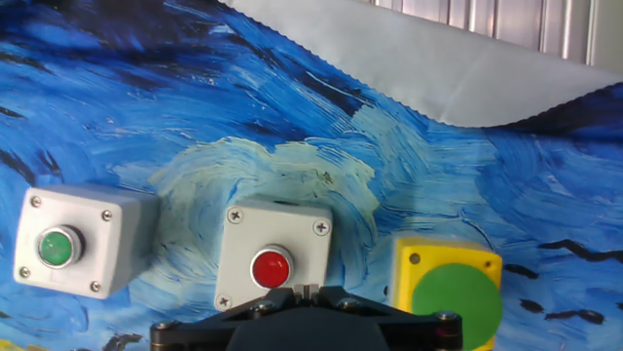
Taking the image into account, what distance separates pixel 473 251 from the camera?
31.4cm

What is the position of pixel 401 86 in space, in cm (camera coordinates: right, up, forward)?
(7.4, 7.2, 37.2)

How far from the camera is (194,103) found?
38.0 centimetres

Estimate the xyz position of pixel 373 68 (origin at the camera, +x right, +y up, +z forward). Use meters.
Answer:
(0.050, 0.087, 0.371)

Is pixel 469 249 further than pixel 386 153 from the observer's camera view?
No

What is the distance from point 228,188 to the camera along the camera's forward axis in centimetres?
38.3

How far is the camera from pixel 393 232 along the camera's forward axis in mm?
379

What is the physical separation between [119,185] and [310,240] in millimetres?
191

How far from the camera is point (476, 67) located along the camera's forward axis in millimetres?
364

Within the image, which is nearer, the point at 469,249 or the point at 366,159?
the point at 469,249

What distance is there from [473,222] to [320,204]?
0.13m

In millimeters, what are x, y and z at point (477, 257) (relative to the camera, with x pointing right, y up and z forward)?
(116, -61, 313)

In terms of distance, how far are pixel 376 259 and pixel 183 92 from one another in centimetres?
22.0

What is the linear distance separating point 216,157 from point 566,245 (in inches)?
12.16

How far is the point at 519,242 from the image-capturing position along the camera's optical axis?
37.7 centimetres

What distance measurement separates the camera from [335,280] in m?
0.38

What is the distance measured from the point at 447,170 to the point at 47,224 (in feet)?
1.02

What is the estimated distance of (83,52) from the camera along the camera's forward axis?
1.248 feet

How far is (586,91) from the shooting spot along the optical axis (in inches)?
13.88

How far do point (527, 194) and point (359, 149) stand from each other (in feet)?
0.48
